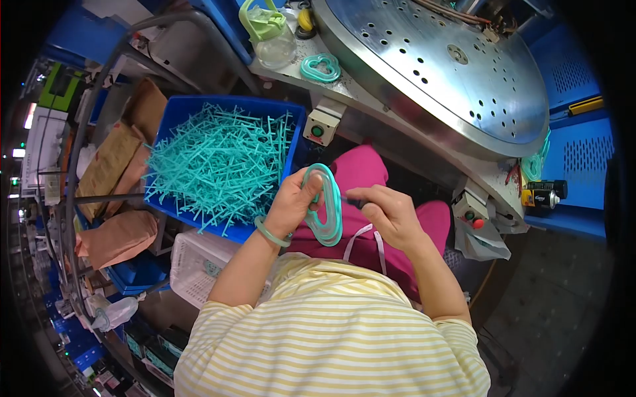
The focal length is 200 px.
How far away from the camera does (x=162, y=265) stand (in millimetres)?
1298

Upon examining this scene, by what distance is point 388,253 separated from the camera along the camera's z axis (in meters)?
0.446

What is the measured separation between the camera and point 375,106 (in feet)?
1.584

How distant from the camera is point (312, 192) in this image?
29.9cm

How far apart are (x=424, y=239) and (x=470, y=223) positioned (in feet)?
1.348

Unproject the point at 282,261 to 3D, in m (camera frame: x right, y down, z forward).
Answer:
(-0.062, 0.125, 0.440)

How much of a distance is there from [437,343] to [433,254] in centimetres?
14.3

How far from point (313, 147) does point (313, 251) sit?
0.713m

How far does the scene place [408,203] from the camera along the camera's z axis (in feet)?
0.919

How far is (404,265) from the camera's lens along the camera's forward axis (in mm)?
421

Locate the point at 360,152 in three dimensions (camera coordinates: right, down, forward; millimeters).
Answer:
(142, -147, 544)

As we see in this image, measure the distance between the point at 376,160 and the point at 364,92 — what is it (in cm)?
19.6

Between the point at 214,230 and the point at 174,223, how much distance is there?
125.5 centimetres

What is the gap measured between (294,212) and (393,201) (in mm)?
150

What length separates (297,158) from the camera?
0.931 meters

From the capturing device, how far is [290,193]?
317mm

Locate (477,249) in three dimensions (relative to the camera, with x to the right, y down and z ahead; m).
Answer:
(0.772, 0.207, 0.679)

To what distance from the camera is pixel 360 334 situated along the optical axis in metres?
0.207
